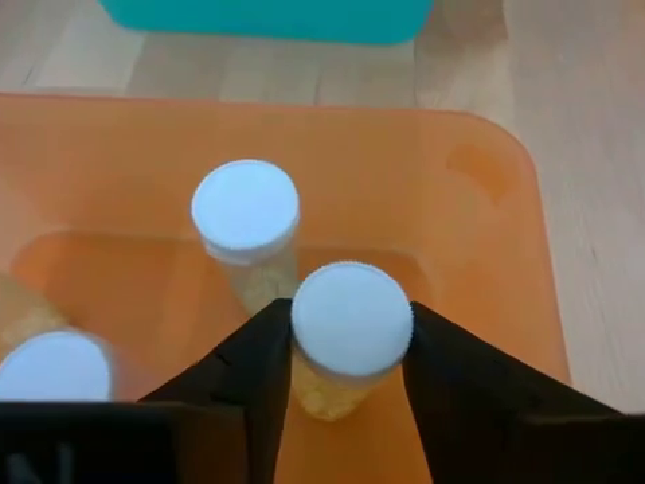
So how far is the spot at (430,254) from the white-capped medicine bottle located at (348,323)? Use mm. 82 millimetres.
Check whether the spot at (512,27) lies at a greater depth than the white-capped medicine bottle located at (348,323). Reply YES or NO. YES.
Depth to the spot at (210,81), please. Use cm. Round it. 21 centimetres.
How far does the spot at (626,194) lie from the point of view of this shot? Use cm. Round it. 18 centimetres.
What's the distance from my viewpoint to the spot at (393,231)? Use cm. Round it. 16 centimetres.
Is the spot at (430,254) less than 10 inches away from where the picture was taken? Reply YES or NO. YES.
